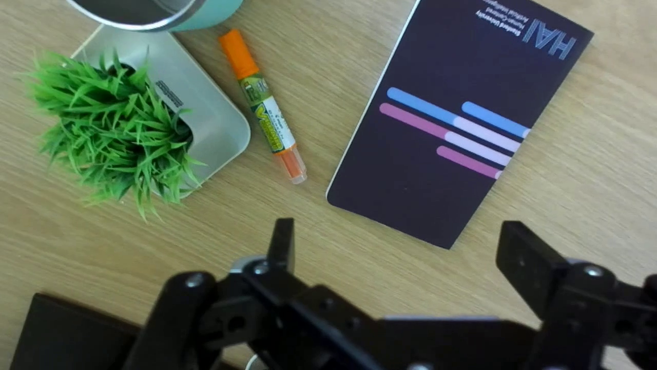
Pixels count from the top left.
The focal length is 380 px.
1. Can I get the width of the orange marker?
19 millimeters
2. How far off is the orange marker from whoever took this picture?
296 millimeters
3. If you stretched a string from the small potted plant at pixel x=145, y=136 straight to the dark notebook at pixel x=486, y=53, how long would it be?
251 millimeters
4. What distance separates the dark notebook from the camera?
283 millimeters
